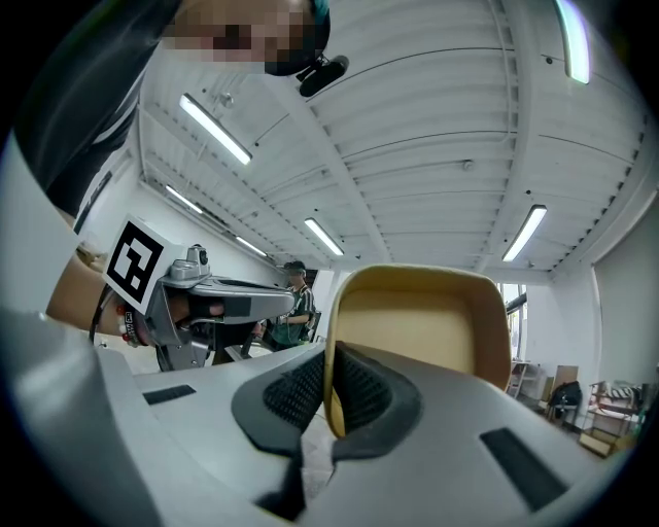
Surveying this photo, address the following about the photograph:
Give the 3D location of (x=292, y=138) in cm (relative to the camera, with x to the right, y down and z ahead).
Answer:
(-46.9, -156.5, 160.4)

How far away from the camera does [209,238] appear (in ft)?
13.807

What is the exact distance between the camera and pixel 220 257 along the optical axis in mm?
4449

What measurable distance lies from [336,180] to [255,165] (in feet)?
4.209

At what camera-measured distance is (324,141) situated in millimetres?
1596

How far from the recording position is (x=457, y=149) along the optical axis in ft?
4.014

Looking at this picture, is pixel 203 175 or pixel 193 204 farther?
pixel 193 204

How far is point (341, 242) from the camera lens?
3502mm

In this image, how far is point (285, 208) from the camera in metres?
2.862

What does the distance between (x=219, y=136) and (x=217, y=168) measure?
76.9cm

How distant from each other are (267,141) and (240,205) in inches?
68.97

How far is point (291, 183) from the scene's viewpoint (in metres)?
2.300

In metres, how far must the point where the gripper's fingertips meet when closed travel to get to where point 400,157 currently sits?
2.145

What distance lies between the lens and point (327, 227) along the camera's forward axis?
3.148m

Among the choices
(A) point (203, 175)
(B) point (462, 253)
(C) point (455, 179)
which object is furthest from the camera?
(B) point (462, 253)

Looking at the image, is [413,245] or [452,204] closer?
[452,204]

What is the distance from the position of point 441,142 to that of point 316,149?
4.827ft

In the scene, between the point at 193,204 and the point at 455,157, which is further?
the point at 193,204

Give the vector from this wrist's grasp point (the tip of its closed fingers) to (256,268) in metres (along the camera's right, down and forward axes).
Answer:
(-2.596, 0.085, 5.102)

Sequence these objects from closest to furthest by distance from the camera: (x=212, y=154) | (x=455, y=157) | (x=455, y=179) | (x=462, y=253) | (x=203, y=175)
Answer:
(x=455, y=157)
(x=455, y=179)
(x=212, y=154)
(x=203, y=175)
(x=462, y=253)

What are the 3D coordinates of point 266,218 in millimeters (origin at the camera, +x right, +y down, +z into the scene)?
(-1435, -1014, 3256)

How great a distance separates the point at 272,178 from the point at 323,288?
3.698m

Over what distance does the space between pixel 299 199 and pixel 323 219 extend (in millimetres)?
621

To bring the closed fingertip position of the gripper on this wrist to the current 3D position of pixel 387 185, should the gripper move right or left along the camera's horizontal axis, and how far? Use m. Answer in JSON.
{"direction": "right", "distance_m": 0.799}

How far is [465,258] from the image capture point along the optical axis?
287.3cm

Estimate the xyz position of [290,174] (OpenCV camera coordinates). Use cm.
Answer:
(-60.3, -136.2, 213.9)
